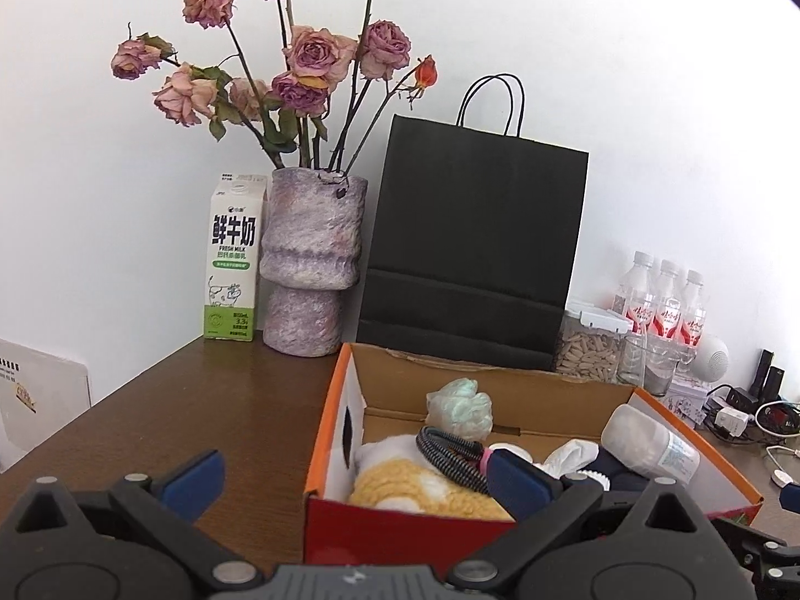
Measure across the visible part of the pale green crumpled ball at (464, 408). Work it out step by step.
Actual size ~ 6.0 cm
Opposite edges: (426, 404), (492, 412)
Size in the image = sqrt((492 - 426)**2 + (412 - 404)**2) = 66 px
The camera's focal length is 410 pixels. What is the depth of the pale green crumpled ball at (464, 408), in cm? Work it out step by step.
Distance from the camera = focal length * actual size / size in the image = 410 * 6.0 / 66 = 37.3 cm
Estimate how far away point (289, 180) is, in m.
0.468
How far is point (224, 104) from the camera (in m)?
0.409
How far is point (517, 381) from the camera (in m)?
0.387
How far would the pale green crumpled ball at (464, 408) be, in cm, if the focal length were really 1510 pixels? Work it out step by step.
Distance from the camera = focal length * actual size / size in the image = 1510 * 6.0 / 66 = 137.3 cm
